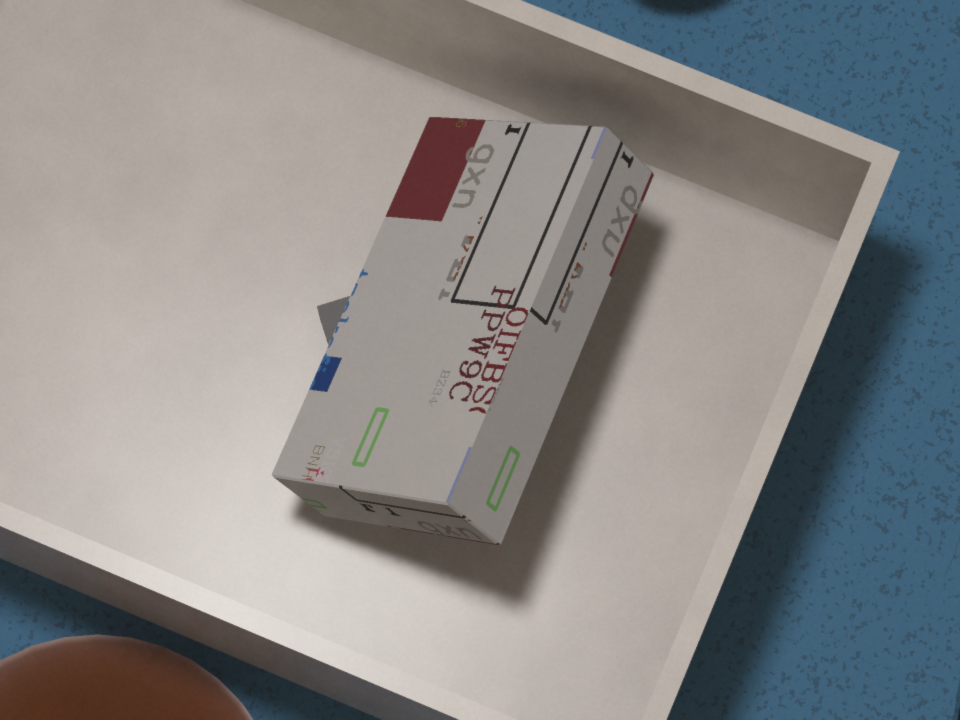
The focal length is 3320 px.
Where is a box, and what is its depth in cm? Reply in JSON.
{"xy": [465, 326], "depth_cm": 126.0}
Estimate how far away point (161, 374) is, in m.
1.345
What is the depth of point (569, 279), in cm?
126.1
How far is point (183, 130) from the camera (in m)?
1.368
